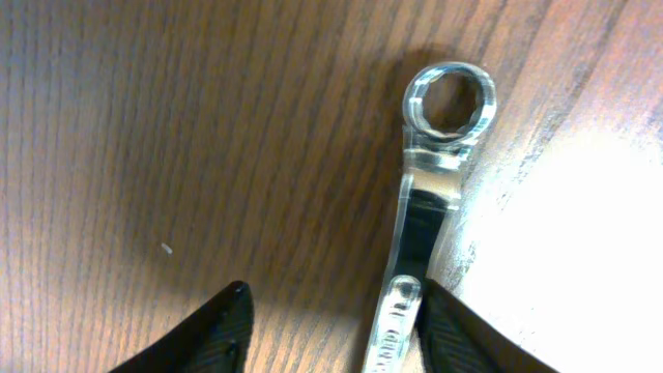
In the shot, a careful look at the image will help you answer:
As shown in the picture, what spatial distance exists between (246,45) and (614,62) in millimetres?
86

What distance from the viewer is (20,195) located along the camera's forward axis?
11.5cm

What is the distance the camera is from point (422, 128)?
79 mm

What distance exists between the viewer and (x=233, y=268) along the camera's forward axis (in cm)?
10.6

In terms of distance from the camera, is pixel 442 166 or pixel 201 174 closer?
pixel 442 166

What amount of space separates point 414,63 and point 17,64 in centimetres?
11.8

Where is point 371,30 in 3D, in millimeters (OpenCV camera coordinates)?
(10, -37, 81)

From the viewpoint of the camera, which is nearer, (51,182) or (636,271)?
(636,271)

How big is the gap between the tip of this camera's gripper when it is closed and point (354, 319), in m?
0.013

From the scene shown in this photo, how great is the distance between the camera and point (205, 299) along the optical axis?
0.111 meters

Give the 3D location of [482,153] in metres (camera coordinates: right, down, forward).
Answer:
(0.038, -0.008, 0.083)

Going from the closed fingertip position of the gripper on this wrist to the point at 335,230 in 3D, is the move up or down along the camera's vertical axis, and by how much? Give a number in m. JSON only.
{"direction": "up", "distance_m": 0.022}

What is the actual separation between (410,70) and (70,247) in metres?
0.126

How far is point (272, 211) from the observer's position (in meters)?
0.098

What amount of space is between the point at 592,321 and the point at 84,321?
167 mm

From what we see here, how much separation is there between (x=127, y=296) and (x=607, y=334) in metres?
0.148

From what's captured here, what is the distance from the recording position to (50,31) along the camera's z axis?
0.319ft

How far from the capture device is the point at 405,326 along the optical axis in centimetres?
9.2

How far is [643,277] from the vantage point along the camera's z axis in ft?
0.276

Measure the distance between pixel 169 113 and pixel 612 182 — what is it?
0.385 feet

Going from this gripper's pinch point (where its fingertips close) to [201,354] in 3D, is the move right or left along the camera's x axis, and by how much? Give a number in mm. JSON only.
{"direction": "left", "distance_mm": 23}

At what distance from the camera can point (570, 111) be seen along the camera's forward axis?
77 mm

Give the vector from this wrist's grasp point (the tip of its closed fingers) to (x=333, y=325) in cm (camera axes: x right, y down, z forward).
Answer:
(0.2, 0.9, 1.0)

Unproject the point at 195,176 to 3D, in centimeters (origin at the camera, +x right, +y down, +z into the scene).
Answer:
(-4.0, -0.3, 10.0)

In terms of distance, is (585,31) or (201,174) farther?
(201,174)
